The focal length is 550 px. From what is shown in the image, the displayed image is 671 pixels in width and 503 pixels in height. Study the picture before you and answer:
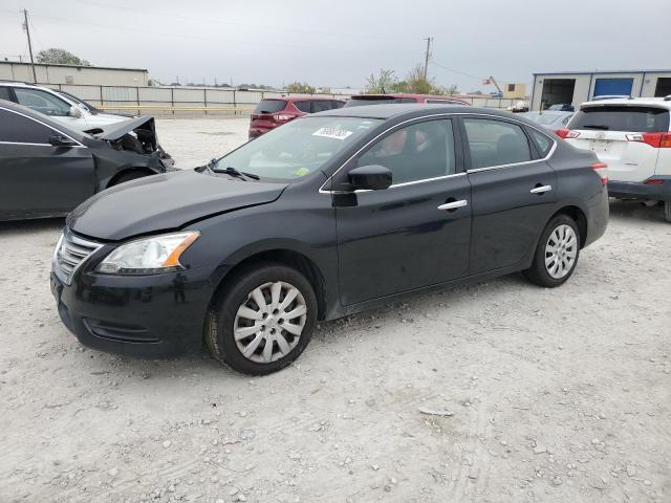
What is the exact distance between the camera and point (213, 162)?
178 inches

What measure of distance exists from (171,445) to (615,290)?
165 inches

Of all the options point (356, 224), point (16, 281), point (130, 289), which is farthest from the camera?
point (16, 281)

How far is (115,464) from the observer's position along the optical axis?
8.78 ft

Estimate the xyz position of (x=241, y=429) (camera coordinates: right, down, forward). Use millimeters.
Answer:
(-504, 954, 2967)

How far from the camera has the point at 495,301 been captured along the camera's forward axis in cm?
479

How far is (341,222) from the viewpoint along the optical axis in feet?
11.8

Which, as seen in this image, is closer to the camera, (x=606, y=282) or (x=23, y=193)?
(x=606, y=282)

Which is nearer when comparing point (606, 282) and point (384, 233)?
point (384, 233)

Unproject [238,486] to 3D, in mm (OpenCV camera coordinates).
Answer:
(-448, 1087, 2553)

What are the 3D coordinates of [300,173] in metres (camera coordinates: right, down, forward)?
(-0.24, -0.53, 3.74)

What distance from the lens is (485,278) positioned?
4.56 meters

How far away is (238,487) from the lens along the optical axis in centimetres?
255

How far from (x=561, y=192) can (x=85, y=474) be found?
419cm

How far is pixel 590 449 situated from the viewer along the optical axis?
113 inches

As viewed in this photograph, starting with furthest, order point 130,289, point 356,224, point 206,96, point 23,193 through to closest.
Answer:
1. point 206,96
2. point 23,193
3. point 356,224
4. point 130,289

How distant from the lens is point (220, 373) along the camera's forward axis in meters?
3.49

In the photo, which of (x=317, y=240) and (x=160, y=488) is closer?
(x=160, y=488)

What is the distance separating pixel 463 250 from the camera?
14.0 ft

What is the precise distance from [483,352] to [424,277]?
2.23ft

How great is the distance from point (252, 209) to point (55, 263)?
1.35 m

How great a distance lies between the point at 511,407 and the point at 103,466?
7.26 feet

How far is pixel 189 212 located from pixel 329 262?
0.94m
